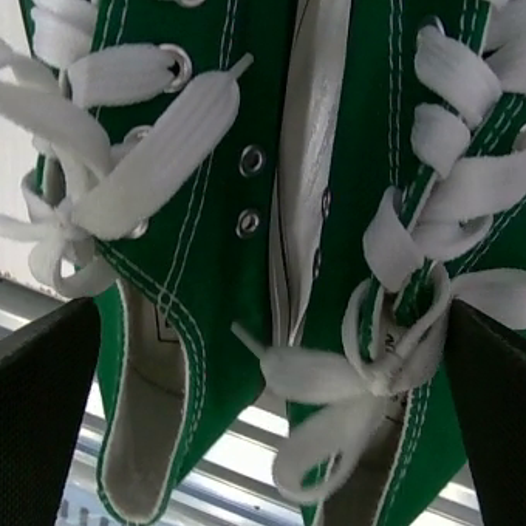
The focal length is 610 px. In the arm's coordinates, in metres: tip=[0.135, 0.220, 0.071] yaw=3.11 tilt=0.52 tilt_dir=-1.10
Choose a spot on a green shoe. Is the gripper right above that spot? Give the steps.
Green shoe: pixel (511, 98)
Spot straight below the gripper: (319, 225)
Error right in the picture ≈ 0.048 m
Error up in the picture ≈ 0.055 m
Picture right, in the arm's axes = (cos(yaw), sin(yaw)) = (cos(3.11), sin(3.11)) = (-1.000, 0.032)
Picture up, in the arm's axes = (-sin(yaw), cos(yaw)) = (-0.032, -1.000)
Move = error right · picture right + error up · picture up = 0.048 · (-1.000, 0.032) + 0.055 · (-0.032, -1.000) = (-0.050, -0.053) m
New position = tip + move = (0.135, 0.220) + (-0.050, -0.053) = (0.085, 0.167) m
Distance to move = √((-0.050)² + (-0.053)²) = 0.073 m
Lined up (within 0.02 m)? 0.073 ≥ 0.02, so no
